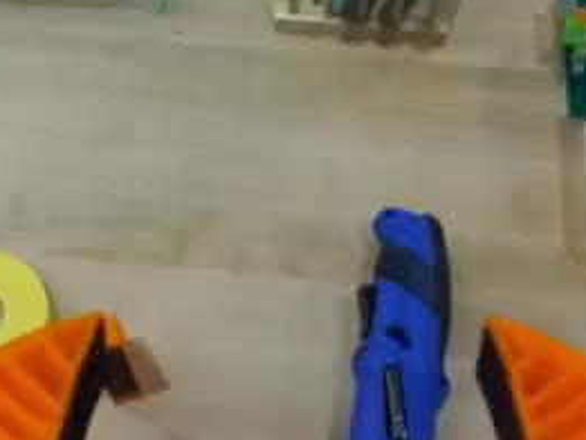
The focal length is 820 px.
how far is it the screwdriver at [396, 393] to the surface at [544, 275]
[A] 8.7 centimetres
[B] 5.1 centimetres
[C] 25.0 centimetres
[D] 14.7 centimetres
D

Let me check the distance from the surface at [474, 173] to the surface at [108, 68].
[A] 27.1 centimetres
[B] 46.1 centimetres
A

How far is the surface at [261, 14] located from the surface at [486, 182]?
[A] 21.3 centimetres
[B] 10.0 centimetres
A

